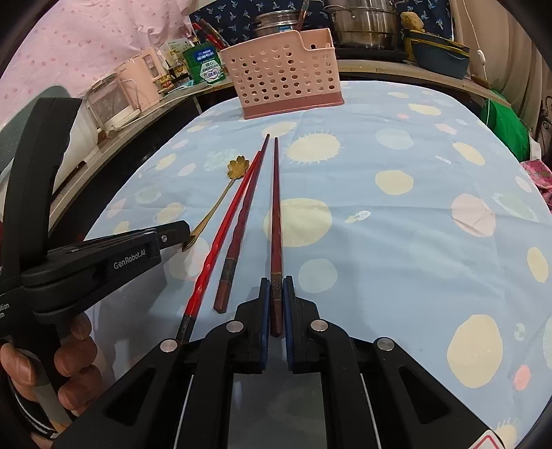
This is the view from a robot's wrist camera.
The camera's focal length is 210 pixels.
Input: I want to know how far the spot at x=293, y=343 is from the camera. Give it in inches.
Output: 2.7 inches
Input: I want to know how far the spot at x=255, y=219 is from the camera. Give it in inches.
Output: 6.9 inches
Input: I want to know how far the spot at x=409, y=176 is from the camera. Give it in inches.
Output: 6.4 inches
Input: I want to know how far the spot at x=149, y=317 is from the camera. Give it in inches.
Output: 5.4 inches
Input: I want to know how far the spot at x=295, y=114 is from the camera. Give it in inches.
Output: 12.0 inches
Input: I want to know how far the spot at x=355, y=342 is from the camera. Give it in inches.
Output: 2.7 inches
